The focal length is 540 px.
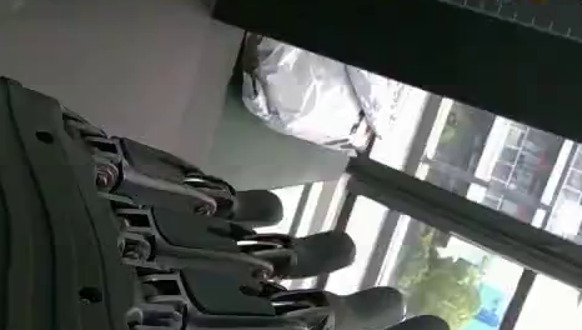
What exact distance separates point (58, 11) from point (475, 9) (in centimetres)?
22.3

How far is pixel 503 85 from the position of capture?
0.293 meters

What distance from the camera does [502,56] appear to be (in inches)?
11.51

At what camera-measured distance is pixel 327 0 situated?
1.112 ft

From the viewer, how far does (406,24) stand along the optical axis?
316mm

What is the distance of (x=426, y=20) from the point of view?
0.311 meters

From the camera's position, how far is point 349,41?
1.099ft

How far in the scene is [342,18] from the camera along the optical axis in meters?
0.335

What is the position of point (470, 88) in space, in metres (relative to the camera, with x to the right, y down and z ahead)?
(0.103, -0.044, 0.302)

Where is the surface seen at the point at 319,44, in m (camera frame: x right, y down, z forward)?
(0.019, -0.078, 0.345)

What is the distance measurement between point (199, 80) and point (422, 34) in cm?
16.7

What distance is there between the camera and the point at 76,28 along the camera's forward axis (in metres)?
0.287

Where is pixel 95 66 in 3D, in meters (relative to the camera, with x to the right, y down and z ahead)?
(-0.109, -0.056, 0.308)

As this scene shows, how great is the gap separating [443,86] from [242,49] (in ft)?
0.636

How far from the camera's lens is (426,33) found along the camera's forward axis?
1.021 ft

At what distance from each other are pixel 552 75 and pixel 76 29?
0.255 m

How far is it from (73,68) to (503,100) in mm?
237
